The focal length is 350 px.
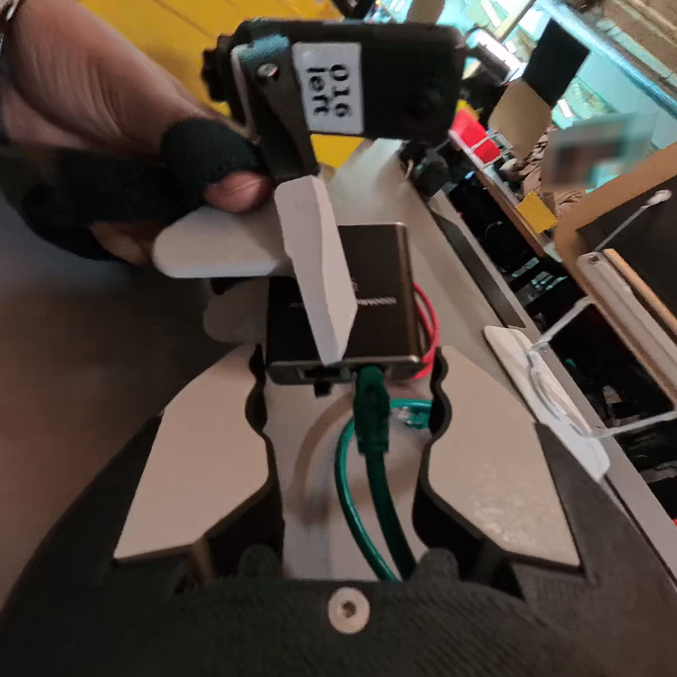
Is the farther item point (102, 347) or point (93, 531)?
point (102, 347)

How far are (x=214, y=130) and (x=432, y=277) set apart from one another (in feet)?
1.24

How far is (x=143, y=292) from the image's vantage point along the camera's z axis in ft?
0.60

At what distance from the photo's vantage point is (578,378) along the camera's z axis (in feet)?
10.82

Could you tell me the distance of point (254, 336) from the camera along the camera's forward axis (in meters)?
0.16

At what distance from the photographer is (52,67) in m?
0.13

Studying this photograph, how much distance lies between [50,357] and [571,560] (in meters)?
0.18

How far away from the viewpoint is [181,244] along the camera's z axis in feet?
0.39

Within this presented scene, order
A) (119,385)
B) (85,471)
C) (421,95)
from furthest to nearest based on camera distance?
(421,95) > (119,385) > (85,471)

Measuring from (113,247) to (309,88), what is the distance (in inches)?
4.75

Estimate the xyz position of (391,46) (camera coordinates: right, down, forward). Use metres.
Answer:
(0.024, -0.126, 0.165)

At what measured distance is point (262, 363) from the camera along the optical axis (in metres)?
0.13

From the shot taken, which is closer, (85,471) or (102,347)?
(85,471)

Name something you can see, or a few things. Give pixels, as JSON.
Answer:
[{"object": "green cord", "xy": [370, 419]}]

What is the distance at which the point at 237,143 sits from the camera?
0.12 meters

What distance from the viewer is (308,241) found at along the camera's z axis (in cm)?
10.8

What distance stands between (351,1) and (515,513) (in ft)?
12.59

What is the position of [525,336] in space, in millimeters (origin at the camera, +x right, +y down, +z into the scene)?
(301, 1, 560)
